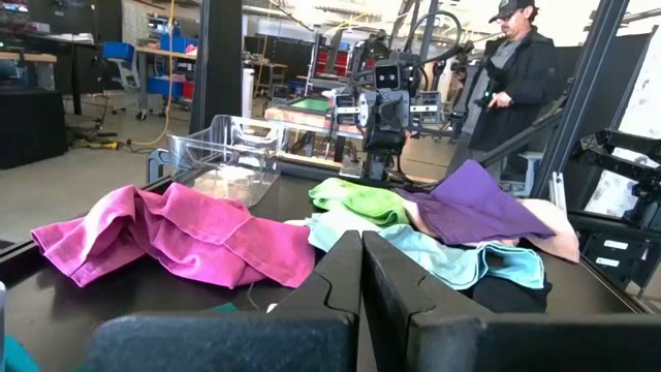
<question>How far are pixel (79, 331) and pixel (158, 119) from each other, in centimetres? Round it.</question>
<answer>524 cm</answer>
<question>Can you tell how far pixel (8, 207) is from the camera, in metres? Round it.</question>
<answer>2.11 m</answer>
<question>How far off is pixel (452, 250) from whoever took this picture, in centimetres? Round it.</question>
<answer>51 cm</answer>
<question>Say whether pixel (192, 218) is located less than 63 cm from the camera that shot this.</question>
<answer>yes</answer>
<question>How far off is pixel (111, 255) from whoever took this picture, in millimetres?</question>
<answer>361 mm</answer>
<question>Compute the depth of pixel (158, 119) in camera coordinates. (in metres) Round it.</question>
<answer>4.85 m</answer>
